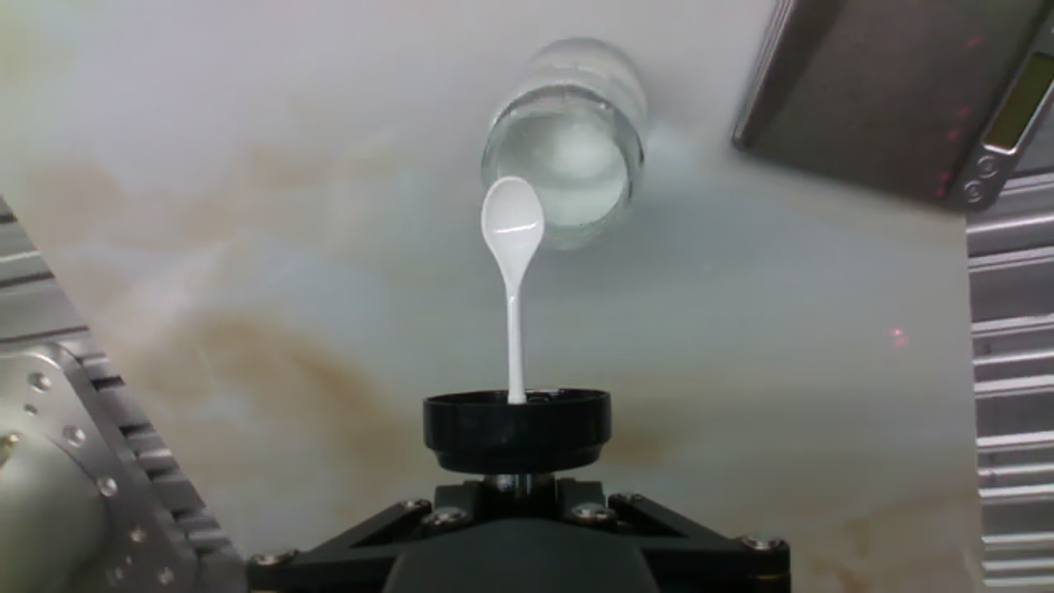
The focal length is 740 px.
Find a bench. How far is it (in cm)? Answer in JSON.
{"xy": [297, 214], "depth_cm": 41.5}
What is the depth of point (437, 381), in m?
0.458
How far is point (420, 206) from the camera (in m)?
0.402
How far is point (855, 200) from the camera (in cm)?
36.8
